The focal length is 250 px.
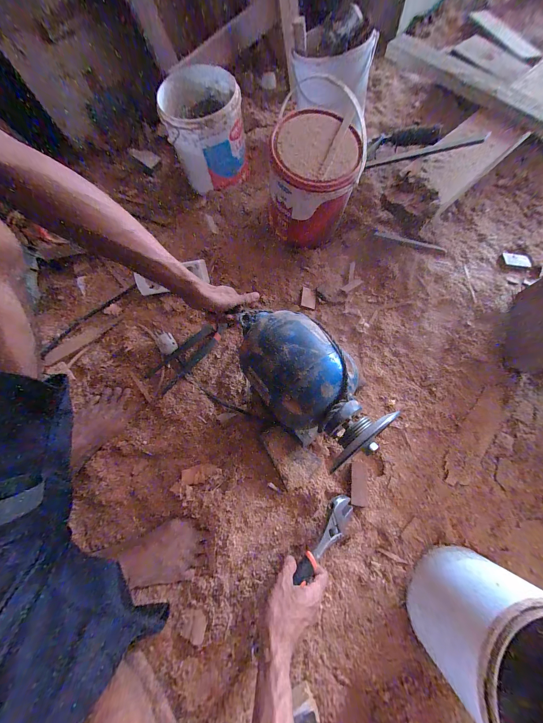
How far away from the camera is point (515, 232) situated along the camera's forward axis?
62.3cm

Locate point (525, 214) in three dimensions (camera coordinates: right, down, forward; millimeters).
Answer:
(651, -377, 639)

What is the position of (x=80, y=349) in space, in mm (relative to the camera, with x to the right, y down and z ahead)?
(-418, -26, 560)

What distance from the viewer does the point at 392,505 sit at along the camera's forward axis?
0.458 meters

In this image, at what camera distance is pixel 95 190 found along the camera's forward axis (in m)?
0.292

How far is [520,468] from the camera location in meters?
0.459

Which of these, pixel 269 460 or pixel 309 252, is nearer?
pixel 269 460

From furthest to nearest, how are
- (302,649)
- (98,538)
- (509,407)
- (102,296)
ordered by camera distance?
1. (102,296)
2. (509,407)
3. (98,538)
4. (302,649)

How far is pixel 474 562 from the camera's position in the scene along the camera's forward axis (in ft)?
1.248

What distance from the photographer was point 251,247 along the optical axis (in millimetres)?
635

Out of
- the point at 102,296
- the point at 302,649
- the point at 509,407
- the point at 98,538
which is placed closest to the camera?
the point at 302,649

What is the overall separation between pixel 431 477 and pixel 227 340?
48.7 centimetres

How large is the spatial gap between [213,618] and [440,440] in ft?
1.656

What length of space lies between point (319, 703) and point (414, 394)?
1.691 feet

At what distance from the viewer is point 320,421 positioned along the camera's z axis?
1.096ft

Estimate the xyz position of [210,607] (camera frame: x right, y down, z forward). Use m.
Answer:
(-0.100, 0.408, 0.418)

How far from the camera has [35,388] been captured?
0.302m

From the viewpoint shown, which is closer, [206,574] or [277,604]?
[277,604]

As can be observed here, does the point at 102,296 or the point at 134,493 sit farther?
the point at 102,296

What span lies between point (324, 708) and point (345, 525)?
0.244 m

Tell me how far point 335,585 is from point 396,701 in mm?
166

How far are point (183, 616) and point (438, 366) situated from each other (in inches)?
25.91

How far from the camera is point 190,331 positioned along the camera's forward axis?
56.9cm
